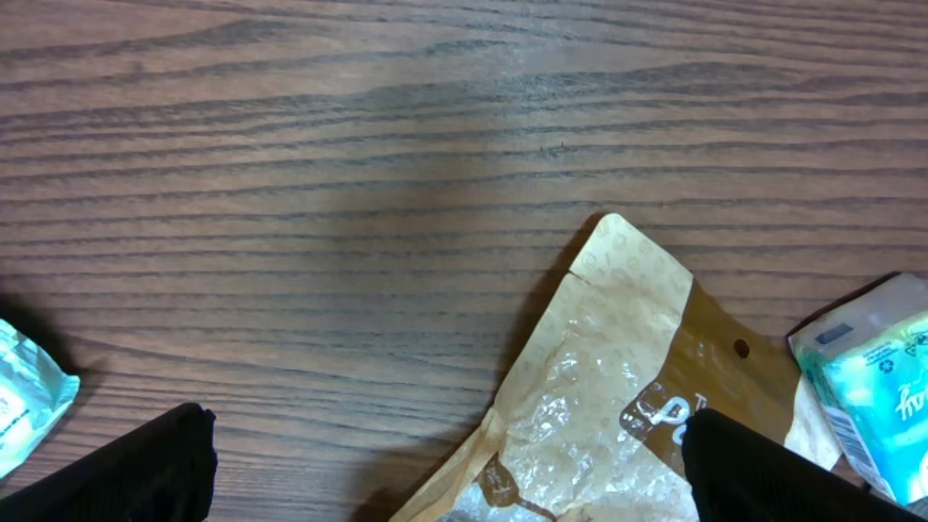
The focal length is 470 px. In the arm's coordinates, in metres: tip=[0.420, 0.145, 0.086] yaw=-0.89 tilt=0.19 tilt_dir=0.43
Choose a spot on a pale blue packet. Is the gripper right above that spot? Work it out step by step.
Pale blue packet: pixel (862, 347)
Spot straight below the gripper: (449, 292)
Error right in the image ≈ 0.144 m
Error up in the image ≈ -0.013 m
Image right, in the arm's axes = (cos(yaw), sin(yaw)) = (cos(-0.89), sin(-0.89)) = (0.629, -0.777)
Image up, in the arm's axes = (-sin(yaw), cos(yaw)) = (0.777, 0.629)
Move = error right × image right + error up × image up = 0.144 × (0.629, -0.777) + (-0.013) × (0.777, 0.629) = (0.080, -0.120) m
Goal = tip + move = (0.420, 0.145) + (0.080, -0.120) = (0.500, 0.025) m
Length of the move = √(0.080² + (-0.120)²) = 0.144 m
Lined up (within 0.02 m)? 0.144 ≥ 0.02, so no
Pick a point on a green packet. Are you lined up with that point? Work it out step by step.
Green packet: pixel (36, 386)
Spot straight below the gripper: (449, 292)
Error right in the image ≈ -0.156 m
Error up in the image ≈ -0.032 m
Image right, in the arm's axes = (cos(yaw), sin(yaw)) = (cos(-0.89), sin(-0.89)) = (0.629, -0.777)
Image up, in the arm's axes = (-sin(yaw), cos(yaw)) = (0.777, 0.629)
Move = error right × image right + error up × image up = -0.156 × (0.629, -0.777) + (-0.032) × (0.777, 0.629) = (-0.123, 0.101) m
Goal = tip + move = (0.420, 0.145) + (-0.123, 0.101) = (0.297, 0.246) m
Length of the move = √((-0.123)² + 0.101²) = 0.159 m
Lined up (within 0.02 m)? 0.159 ≥ 0.02, so no
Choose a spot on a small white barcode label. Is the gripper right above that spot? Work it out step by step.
Small white barcode label: pixel (843, 422)
Spot straight below the gripper: (449, 292)
Error right in the image ≈ 0.151 m
Error up in the image ≈ -0.047 m
Image right, in the arm's axes = (cos(yaw), sin(yaw)) = (cos(-0.89), sin(-0.89)) = (0.629, -0.777)
Image up, in the arm's axes = (-sin(yaw), cos(yaw)) = (0.777, 0.629)
Move = error right × image right + error up × image up = 0.151 × (0.629, -0.777) + (-0.047) × (0.777, 0.629) = (0.058, -0.147) m
Goal = tip + move = (0.420, 0.145) + (0.058, -0.147) = (0.478, -0.002) m
Length of the move = √(0.058² + (-0.147)²) = 0.158 m
Lined up (within 0.02 m)? 0.158 ≥ 0.02, so no
